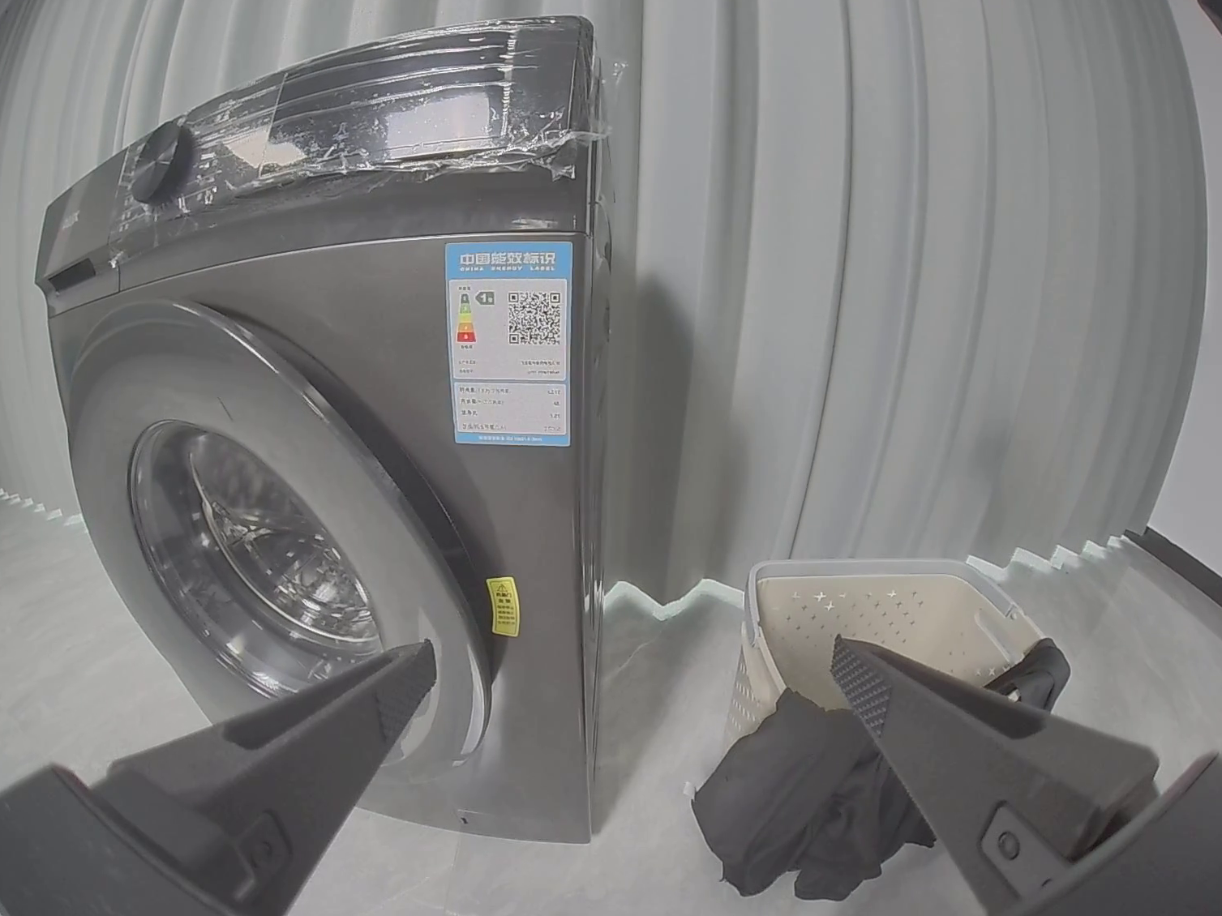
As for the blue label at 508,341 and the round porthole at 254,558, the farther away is the round porthole.
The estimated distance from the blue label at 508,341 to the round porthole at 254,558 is 45.0cm.
